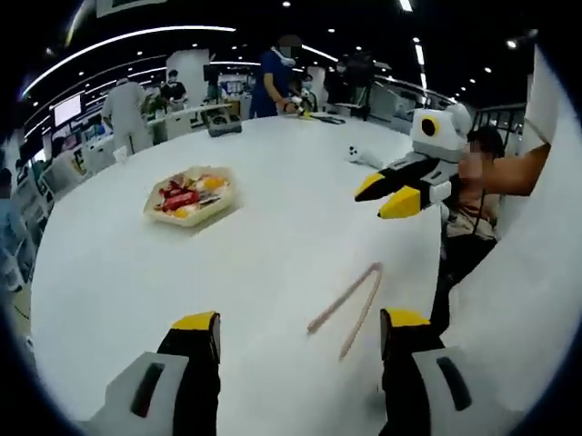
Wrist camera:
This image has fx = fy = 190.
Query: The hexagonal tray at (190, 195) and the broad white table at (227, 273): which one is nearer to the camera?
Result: From the camera's viewpoint, the closer of the hexagonal tray at (190, 195) and the broad white table at (227, 273) is the broad white table.
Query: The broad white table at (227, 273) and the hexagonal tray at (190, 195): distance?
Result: The hexagonal tray at (190, 195) lies at a distance from the broad white table at (227, 273) of about 187 mm.
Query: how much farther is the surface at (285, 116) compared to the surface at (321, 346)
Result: In this image, the surface at (285, 116) is behind the surface at (321, 346) by roughly 1155 mm.
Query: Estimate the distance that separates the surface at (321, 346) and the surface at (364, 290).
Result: The Euclidean distance from the surface at (321, 346) to the surface at (364, 290) measures 96 mm.
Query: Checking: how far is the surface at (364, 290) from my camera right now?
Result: The scene depth at the surface at (364, 290) is 233 mm.
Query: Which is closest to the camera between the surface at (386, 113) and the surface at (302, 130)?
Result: Weighing the surface at (386, 113) against the surface at (302, 130) for camera distance, the nearer is the surface at (302, 130).
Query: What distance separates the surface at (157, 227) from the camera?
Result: The scene depth at the surface at (157, 227) is 291 mm.
